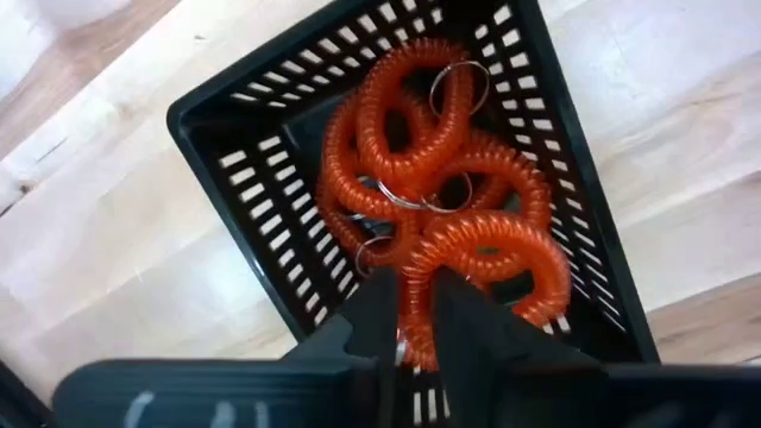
Question: To slide the black basket located at (x=246, y=123) away from the centre of the photo, which side of it should I push, left or right?
Answer: right

Question: If the camera pans steadily, which direction, left or right, keeps the black basket located at (x=246, y=123) in view the longest?
Answer: left

